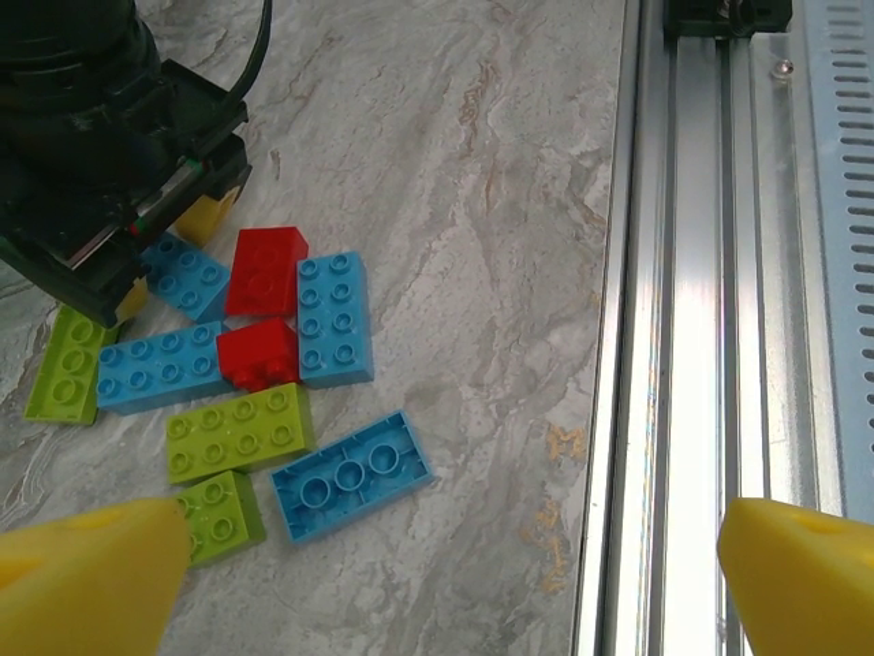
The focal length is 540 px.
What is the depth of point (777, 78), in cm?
30.5
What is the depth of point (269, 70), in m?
0.353
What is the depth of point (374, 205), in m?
0.303
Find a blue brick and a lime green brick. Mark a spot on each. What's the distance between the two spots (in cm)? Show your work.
Blue brick: pixel (374, 465), depth ≈ 23.0 cm
Lime green brick: pixel (223, 515), depth ≈ 23.0 cm
Difference across the image ≈ 6.9 cm
Depth difference = 23.0 - 23.0 = 0.0 cm
Distance = sqrt(difference across the image^2 + depth difference^2) = sqrt(6.9^2 + 0.0^2) = 6.9 cm
